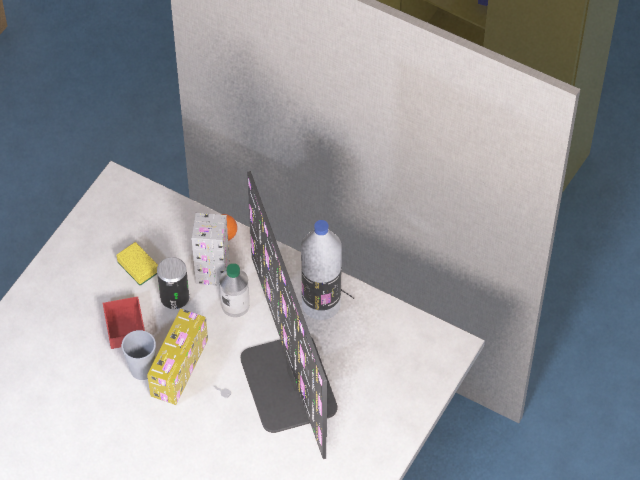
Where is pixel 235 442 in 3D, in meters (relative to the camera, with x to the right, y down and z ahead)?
(-0.183, 0.438, 4.260)

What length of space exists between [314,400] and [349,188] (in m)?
0.956

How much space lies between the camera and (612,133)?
5822 mm

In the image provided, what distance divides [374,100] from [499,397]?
1095 millimetres

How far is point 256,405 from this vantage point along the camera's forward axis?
4301 millimetres

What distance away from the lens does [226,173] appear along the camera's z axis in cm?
509.2

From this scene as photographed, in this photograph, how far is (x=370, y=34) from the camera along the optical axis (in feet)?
14.161

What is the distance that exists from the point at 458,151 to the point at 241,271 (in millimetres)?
570

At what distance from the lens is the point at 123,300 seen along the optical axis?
4.417 metres

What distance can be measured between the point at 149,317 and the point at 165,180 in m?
1.336

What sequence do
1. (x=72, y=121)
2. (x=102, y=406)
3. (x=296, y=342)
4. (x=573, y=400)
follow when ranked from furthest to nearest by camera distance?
(x=72, y=121) → (x=573, y=400) → (x=102, y=406) → (x=296, y=342)

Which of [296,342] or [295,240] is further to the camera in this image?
[295,240]

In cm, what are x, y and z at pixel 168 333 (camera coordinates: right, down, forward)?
(-33.0, 20.4, 429.8)

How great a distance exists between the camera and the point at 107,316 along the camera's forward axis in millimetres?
4435

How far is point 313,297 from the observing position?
4.362 metres

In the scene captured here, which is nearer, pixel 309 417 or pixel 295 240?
pixel 309 417

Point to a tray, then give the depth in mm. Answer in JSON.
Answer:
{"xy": [122, 319], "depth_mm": 4431}

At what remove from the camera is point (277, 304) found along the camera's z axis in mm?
4164
